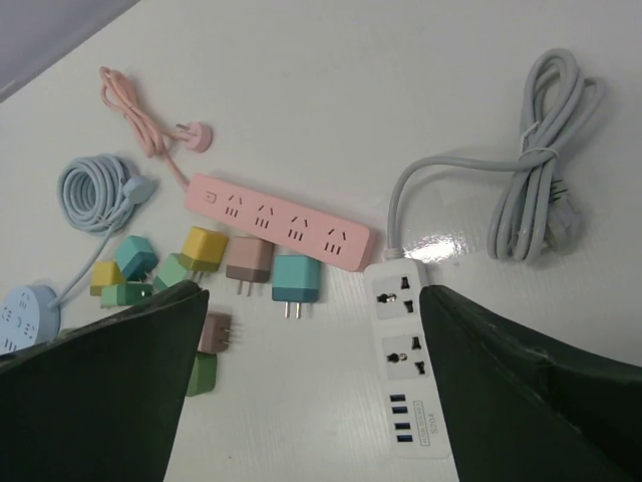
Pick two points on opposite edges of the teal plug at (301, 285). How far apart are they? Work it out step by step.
Physical size ~ 4.8 cm
Edge pixels: (271, 284), (320, 287)
Apparent size = sqrt((320 - 271)**2 + (287 - 284)**2) = 49 px
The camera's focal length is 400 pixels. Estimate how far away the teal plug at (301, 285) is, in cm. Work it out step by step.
Depth = focal length * physical size / apparent size = 400 * 4.8 / 49 = 39.2 cm
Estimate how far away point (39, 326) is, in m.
0.548
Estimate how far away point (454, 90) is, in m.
0.361
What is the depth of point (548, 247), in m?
0.312
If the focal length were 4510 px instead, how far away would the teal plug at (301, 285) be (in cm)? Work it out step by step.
Depth = focal length * physical size / apparent size = 4510 * 4.8 / 49 = 441.8 cm
